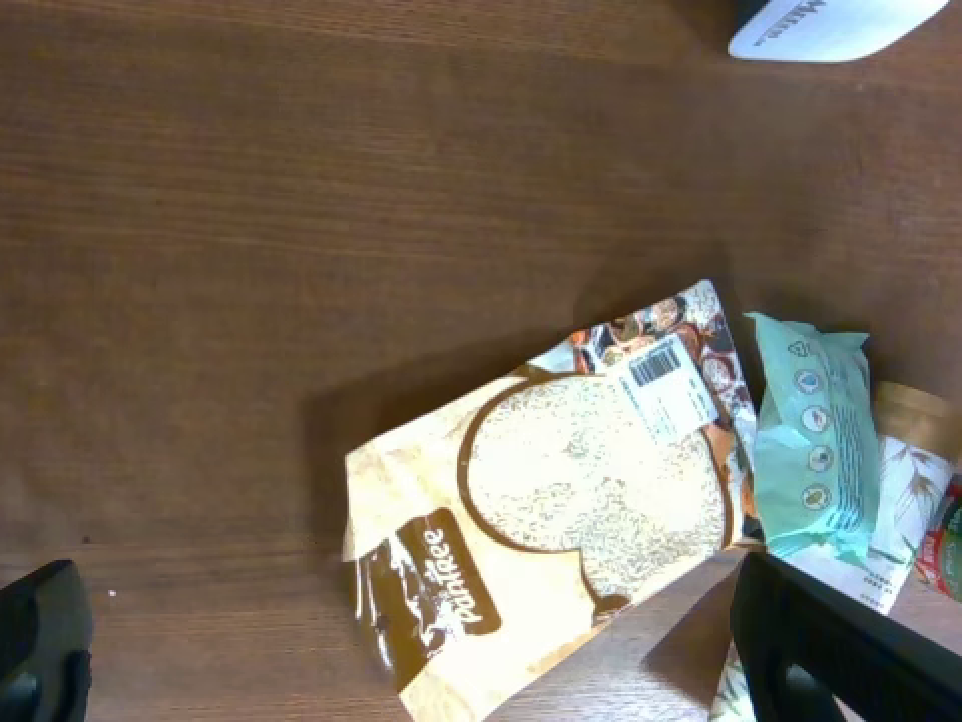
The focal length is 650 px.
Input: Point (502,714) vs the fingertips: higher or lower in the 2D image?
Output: Lower
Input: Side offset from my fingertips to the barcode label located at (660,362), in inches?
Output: Right by 4.9 in
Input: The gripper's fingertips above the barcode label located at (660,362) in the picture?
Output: No
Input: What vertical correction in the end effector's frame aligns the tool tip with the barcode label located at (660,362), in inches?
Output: Down by 2.9 in
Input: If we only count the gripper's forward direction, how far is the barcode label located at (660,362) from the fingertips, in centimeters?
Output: 22.8 cm
